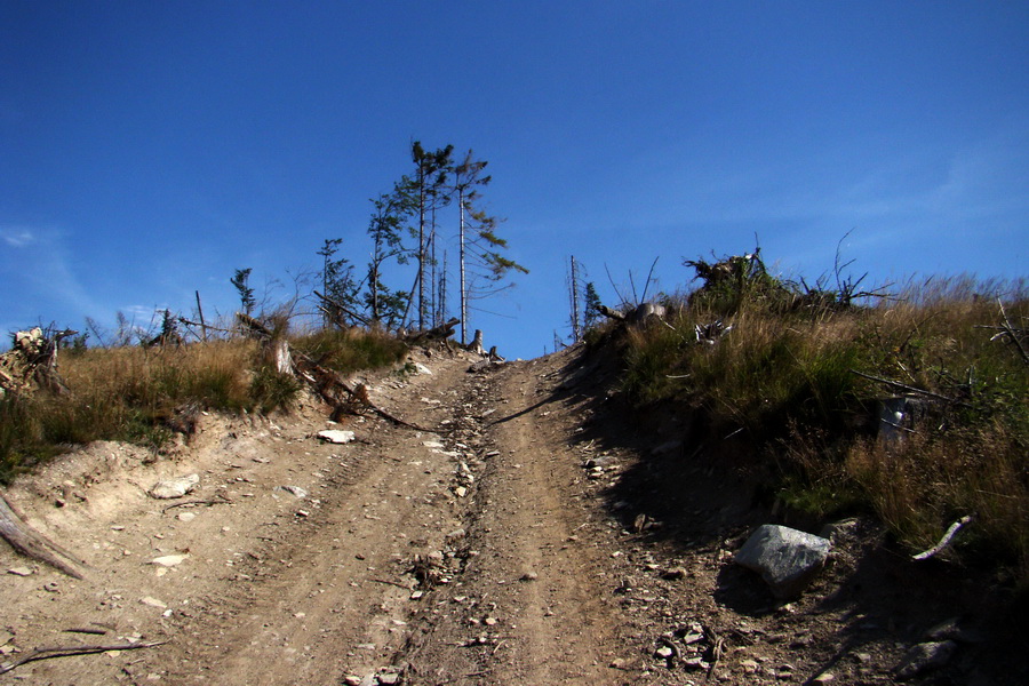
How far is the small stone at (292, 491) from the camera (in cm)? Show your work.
Endpoints: (281, 485), (305, 497)
Real size ~ 30.1 cm
Apparent size = sqrt((305 - 281)**2 + (497 - 485)**2) = 27 px
Focal length ~ 610 px
Distance from the camera = focal length * real size / apparent size = 610 * 30.1 / 27 = 680.0 cm
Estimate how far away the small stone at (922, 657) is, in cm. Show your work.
Endpoints: (896, 671), (956, 645)
Real size ~ 32.6 cm
Apparent size = sqrt((956 - 896)**2 + (671 - 645)**2) = 65 px
Distance from the camera = focal length * real size / apparent size = 610 * 32.6 / 65 = 305.9 cm
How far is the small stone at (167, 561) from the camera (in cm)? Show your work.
Endpoints: (150, 562), (186, 558)
Real size ~ 30.4 cm
Apparent size = sqrt((186 - 150)**2 + (562 - 558)**2) = 36 px
Distance from the camera = focal length * real size / apparent size = 610 * 30.4 / 36 = 515.1 cm
